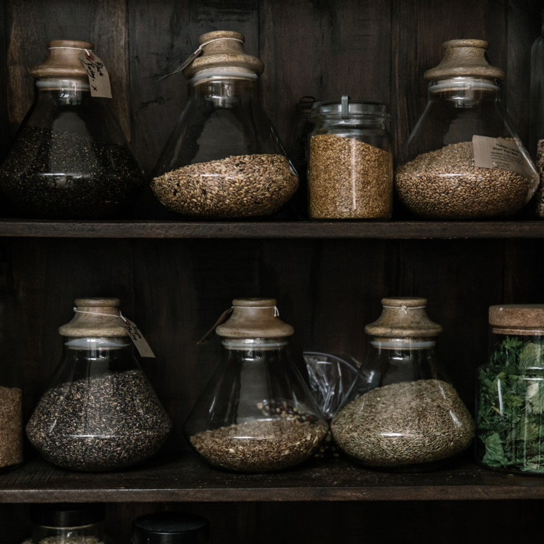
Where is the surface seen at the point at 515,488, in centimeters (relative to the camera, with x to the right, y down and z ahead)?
(36, 32, 92)

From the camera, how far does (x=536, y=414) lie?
0.94 metres

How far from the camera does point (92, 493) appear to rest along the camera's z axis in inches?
36.1

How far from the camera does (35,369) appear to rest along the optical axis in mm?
1163

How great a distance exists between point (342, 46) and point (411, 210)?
372 mm

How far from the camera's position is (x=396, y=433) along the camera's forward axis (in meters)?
0.94

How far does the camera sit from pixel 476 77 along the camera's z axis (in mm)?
999

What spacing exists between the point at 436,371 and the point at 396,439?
0.14 metres

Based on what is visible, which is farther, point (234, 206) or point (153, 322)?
point (153, 322)

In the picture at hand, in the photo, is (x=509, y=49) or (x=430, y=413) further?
(x=509, y=49)

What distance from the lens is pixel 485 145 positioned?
953mm

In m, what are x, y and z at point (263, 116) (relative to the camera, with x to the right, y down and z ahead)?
(-0.01, -0.26, 1.01)

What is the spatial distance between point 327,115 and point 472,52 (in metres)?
0.27

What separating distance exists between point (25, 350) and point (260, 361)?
18.7 inches

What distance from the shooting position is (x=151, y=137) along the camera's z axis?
116 centimetres

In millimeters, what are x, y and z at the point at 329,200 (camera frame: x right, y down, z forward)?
(90, -113, 967)

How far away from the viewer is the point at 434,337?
1.02 meters

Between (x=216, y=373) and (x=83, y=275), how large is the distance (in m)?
0.34

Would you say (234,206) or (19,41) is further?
(19,41)

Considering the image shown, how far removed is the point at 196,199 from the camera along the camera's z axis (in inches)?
37.0

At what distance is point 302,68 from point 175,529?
84cm
